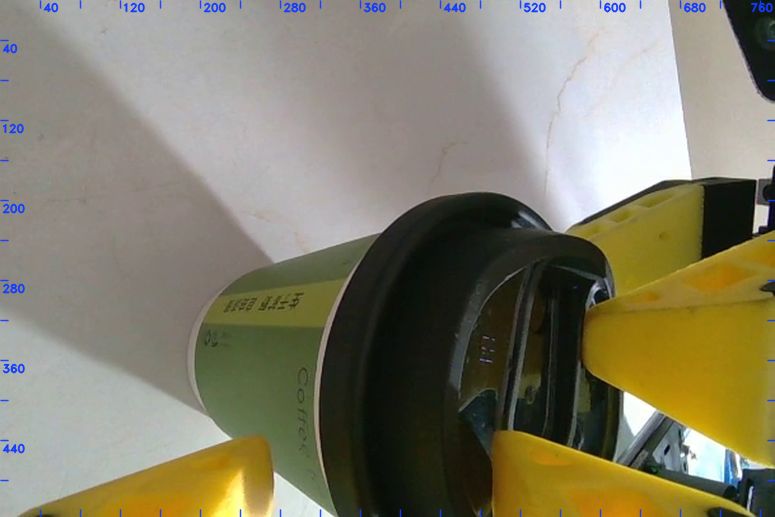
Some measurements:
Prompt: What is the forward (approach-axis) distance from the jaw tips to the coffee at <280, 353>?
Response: About 0.024 meters.

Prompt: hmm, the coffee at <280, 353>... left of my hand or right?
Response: Left.

